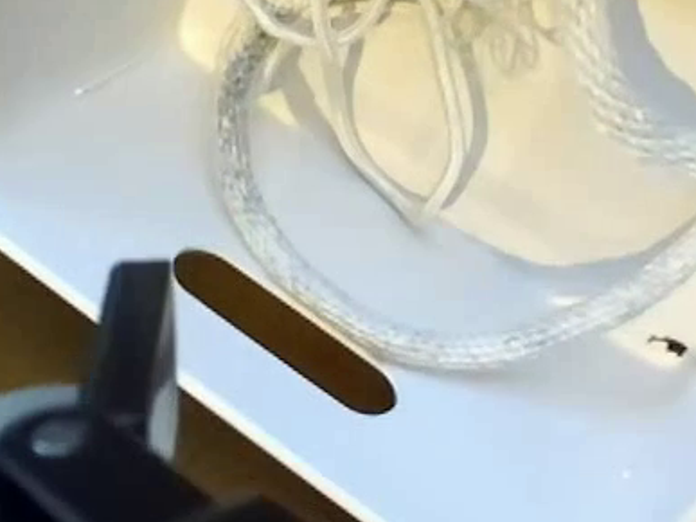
Operator: What's the depth to the point at (x=601, y=306)? Give it in centimetres. No need to be exact. Tell me briefly.
Robot: Around 55 centimeters.
Operator: What is the depth value of the point at (x=473, y=490)? Give it in centimetres. No need to be exact. Tell me briefly.
Robot: Close to 47 centimeters.
Operator: Give me the range from the camera to the point at (x=644, y=99). Give it in centimetres. No need to be exact. Answer in a sentence.
Robot: The camera is 51 centimeters from the point at (x=644, y=99).
Operator: How far does the camera sit from the point at (x=331, y=33)? Give it in centimetres. No need to be exact. Tell me briefly.
Robot: 55 centimeters, roughly.
